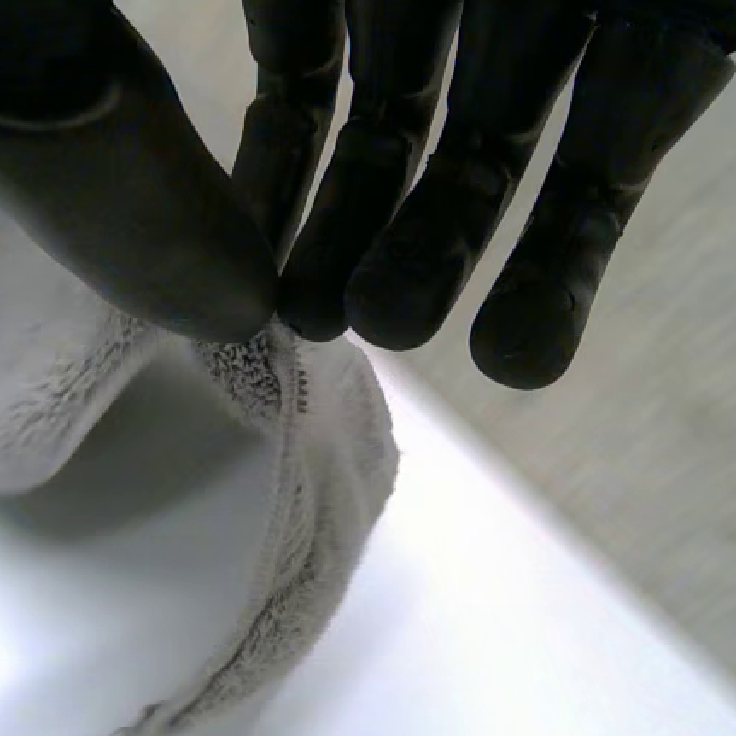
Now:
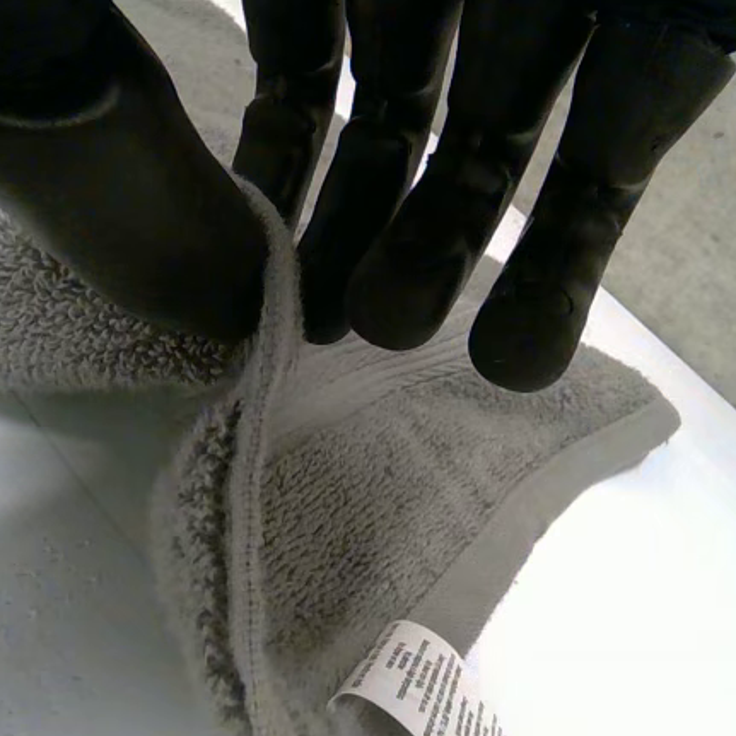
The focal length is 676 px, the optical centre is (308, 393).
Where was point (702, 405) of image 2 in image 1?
[591, 615]
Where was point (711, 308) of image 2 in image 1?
[602, 513]
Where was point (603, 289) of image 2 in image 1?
[507, 490]
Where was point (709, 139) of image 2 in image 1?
[587, 366]
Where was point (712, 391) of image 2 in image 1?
[609, 591]
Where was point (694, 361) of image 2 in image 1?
[591, 560]
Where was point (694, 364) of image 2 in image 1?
[592, 563]
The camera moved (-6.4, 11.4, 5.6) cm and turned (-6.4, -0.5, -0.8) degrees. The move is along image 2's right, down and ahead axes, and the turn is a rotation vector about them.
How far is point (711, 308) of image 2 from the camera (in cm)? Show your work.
In image 1: (602, 513)
Lens distortion: small
Without the rotation = (602, 513) rotated by (6.4, 0.5, 0.8) degrees = (604, 441)
Parallax in y = 441 - 308 = 133 px
Pixels from centre = 441 - 393 = 48 px
Depth = (focal length * move down - pixels from centre * move ahead) / parallax = (676 * 11.4 - 48 * 5.6) / 133 = (7706.4 - 268.8) / 133 = 7437.6 / 133 = 55.9 cm
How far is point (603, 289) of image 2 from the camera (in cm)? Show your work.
In image 1: (507, 490)
Lens distortion: small
Without the rotation = (507, 490) rotated by (6.4, 0.5, 0.8) degrees = (511, 417)
Parallax in y = 417 - 289 = 128 px
Pixels from centre = 417 - 393 = 24 px
Depth = (focal length * move down - pixels from centre * move ahead) / parallax = (676 * 11.4 - 24 * 5.6) / 128 = (7706.4 - 134.4) / 128 = 7572 / 128 = 59.2 cm
